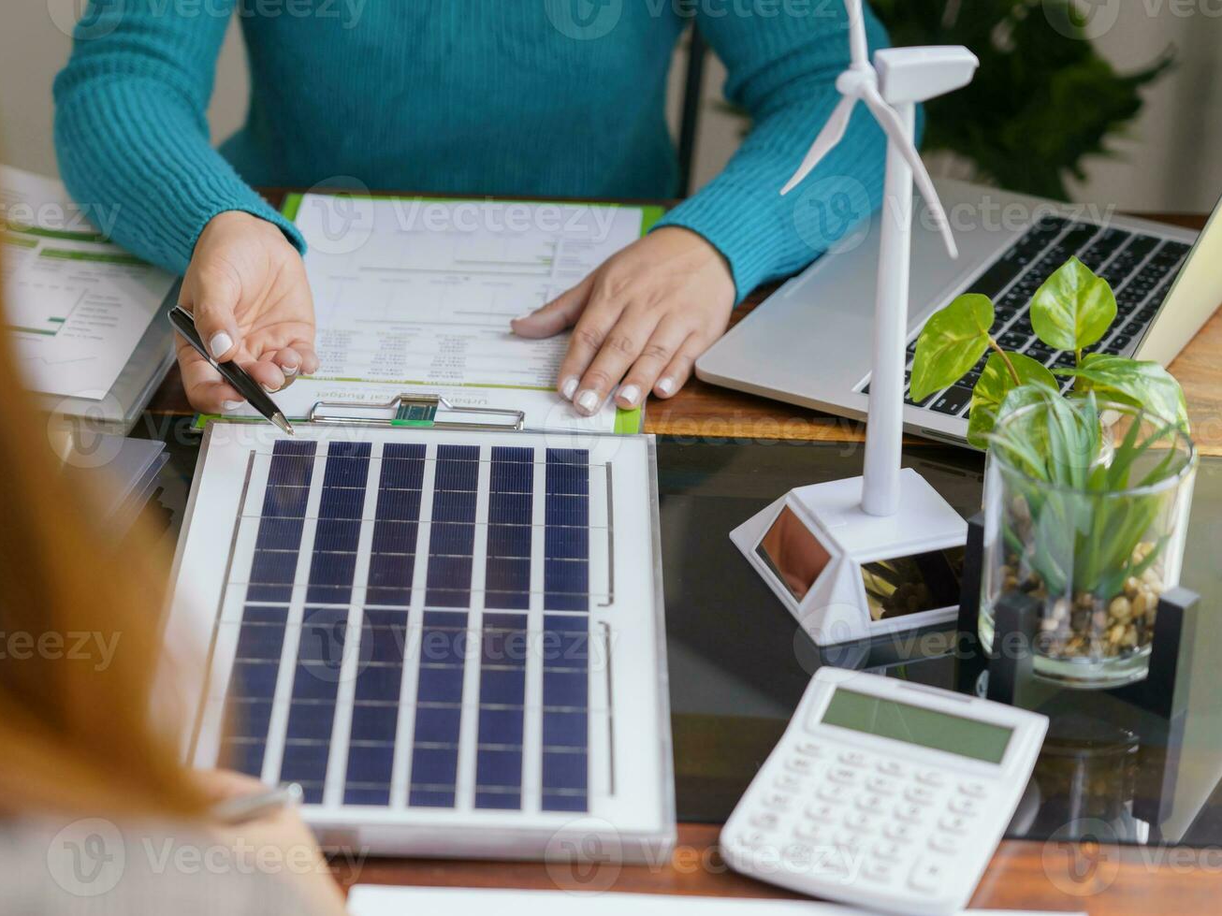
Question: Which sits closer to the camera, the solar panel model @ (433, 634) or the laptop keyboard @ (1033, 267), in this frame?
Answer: the solar panel model

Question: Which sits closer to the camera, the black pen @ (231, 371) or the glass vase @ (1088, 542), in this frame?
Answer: the glass vase

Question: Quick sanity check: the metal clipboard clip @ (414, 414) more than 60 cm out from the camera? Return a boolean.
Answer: true

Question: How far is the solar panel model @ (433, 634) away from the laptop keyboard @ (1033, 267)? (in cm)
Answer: approx. 51.8 cm

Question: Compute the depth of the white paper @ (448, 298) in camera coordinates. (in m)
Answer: approx. 1.329 m

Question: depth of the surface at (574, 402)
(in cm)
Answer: approx. 121.7 cm

